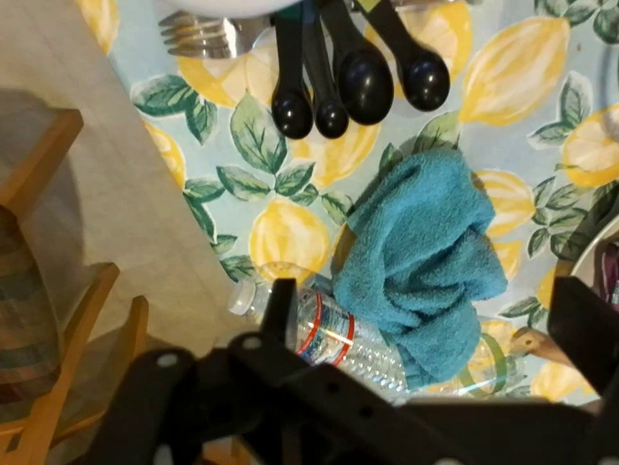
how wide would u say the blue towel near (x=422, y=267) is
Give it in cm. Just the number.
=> 13.5
